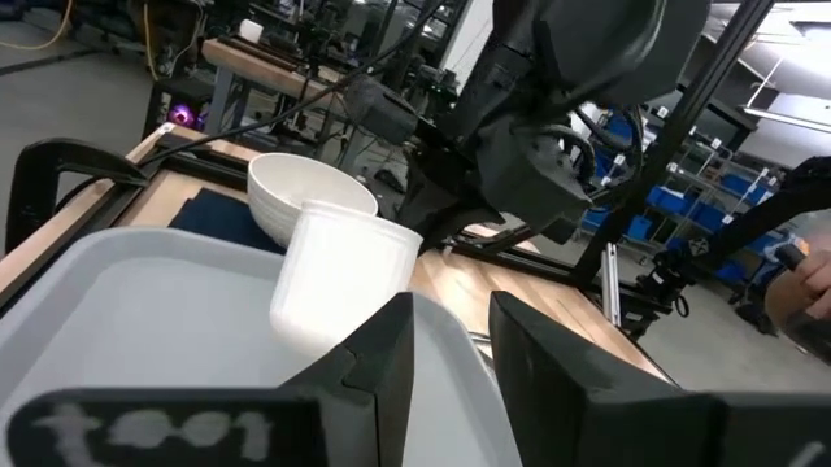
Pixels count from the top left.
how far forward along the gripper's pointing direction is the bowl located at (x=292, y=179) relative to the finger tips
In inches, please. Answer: Around 15.6 in
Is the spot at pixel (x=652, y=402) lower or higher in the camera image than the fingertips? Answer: Lower
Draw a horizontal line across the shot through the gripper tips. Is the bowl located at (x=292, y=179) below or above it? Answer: Above
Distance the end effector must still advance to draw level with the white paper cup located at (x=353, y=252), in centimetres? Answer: Around 10.7 cm
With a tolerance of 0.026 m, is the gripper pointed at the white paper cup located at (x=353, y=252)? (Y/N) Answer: N
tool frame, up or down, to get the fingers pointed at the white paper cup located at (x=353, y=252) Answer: Down
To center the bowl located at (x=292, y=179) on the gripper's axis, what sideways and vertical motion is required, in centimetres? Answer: Left by 16.1 cm / down by 5.0 cm
